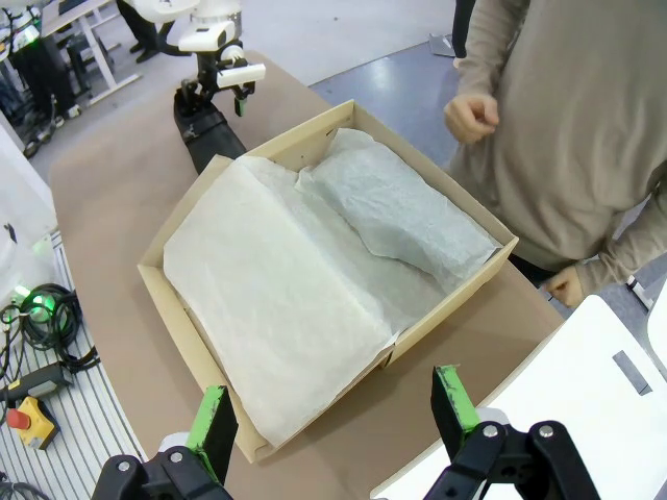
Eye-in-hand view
Q: I need the actual distance from pixel (x=499, y=135) to pixel (x=148, y=126), not the on-screen one. Give it in inches.
A: 28.0 inches
Q: Estimate how far from the lens pixel (x=468, y=431) is. Give it in inches.
A: 3.7 inches
Q: Estimate the camera's range to pixel (x=148, y=126). Give it in inches.
A: 28.8 inches
